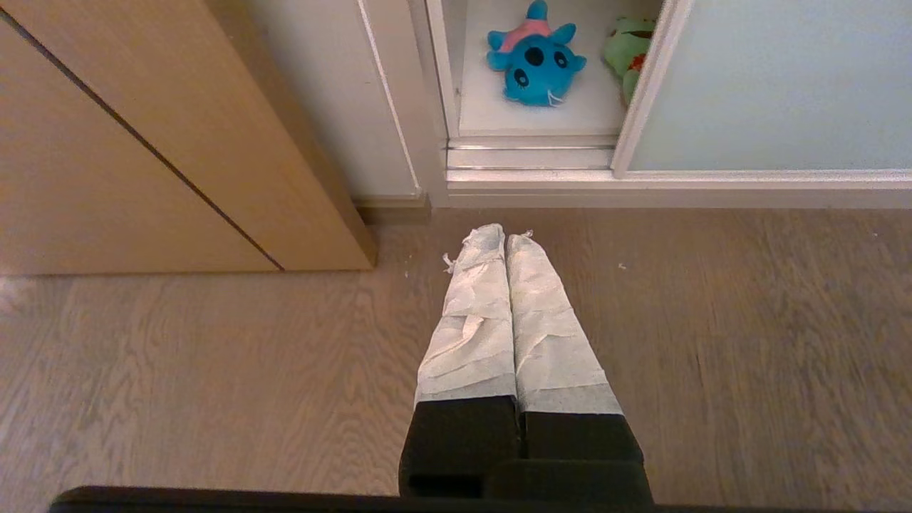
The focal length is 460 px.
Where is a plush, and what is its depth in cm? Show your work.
Pixel: (530, 54)
Opposite edges: (505, 81), (575, 32)
Apparent size = √((575 − 505)² + (81 − 32)²) = 85 px
Real size ≈ 15.6 cm
Distance = focal length × real size / apparent size = 460 × 15.6 / 85 = 84.4 cm
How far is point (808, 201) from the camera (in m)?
0.792
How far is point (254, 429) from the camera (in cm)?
73.4
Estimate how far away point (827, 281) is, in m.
0.749
